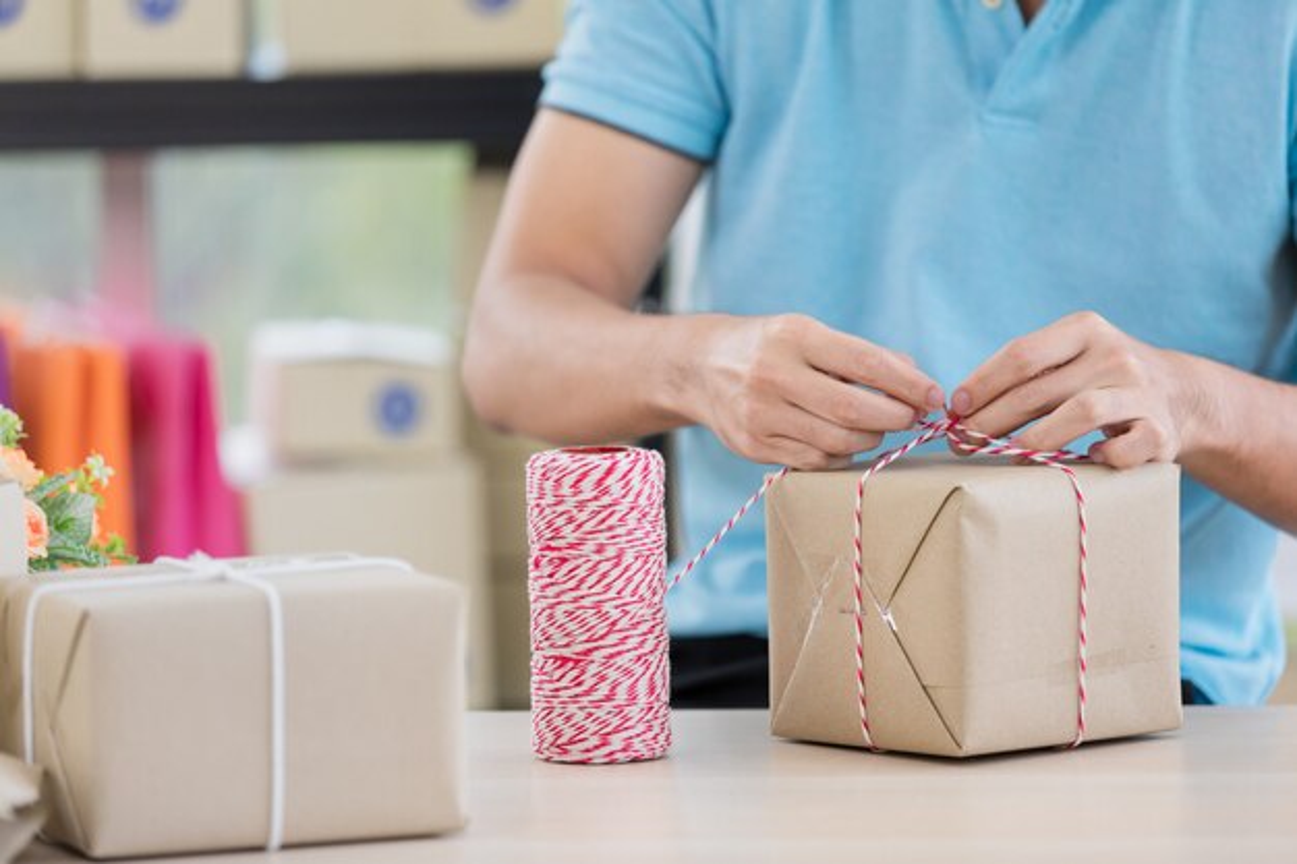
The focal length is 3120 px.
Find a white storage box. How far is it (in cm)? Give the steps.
Pixel: (355, 392)
Edges: (253, 384), (460, 400)
Size in the image = sqrt((460 - 253)**2 + (400 - 384)**2) = 208 px
Actual size ~ 18.3 cm
Depth = focal length * actual size / size in the image = 3120 * 18.3 / 208 = 274.5 cm
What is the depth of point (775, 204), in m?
1.943
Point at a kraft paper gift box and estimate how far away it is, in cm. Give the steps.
Pixel: (974, 603)
Edges: (771, 612), (1177, 599)
Size in the image = sqrt((1177 - 771)**2 + (612 - 599)**2) = 406 px
Actual size ~ 19.2 cm
Depth = focal length * actual size / size in the image = 3120 * 19.2 / 406 = 147.5 cm
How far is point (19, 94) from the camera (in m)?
2.651
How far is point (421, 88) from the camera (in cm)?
266.0
